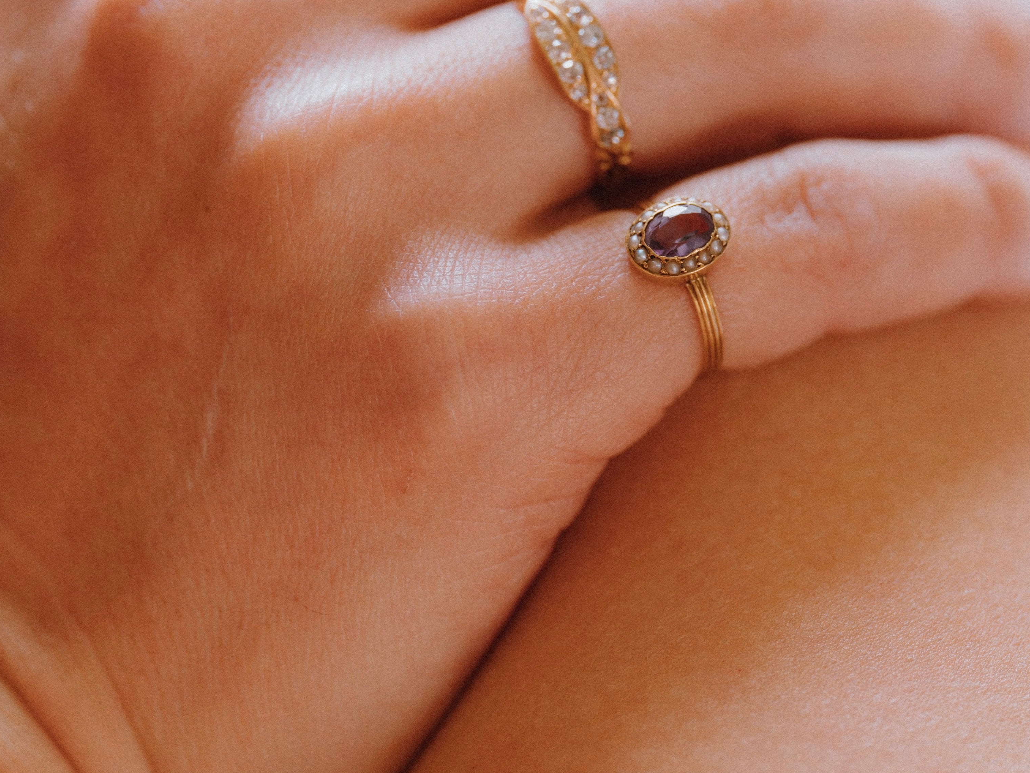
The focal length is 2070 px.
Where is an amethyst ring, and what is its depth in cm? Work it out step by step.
Pixel: (684, 258)
Edge pixels: (663, 201), (720, 366)
Size in pixels = sqrt((720 - 663)**2 + (366 - 201)**2) = 175 px
Physical size ~ 1.5 cm
Depth = focal length * physical size / size in pixels = 2070 * 1.5 / 175 = 17.7 cm
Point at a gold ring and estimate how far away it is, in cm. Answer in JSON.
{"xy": [579, 65], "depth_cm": 17.9}
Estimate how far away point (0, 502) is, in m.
0.174
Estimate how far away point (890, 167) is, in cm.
18.4
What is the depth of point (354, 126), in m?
0.175
